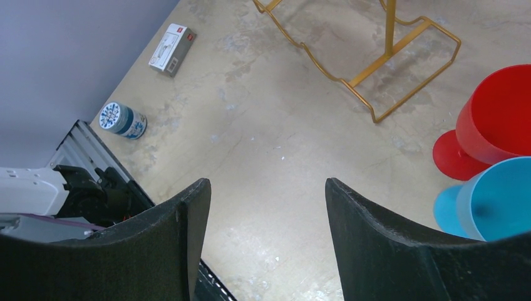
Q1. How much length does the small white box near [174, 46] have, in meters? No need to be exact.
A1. 0.11m

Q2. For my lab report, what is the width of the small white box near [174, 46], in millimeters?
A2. 60mm

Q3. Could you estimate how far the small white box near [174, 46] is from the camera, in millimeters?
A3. 589mm

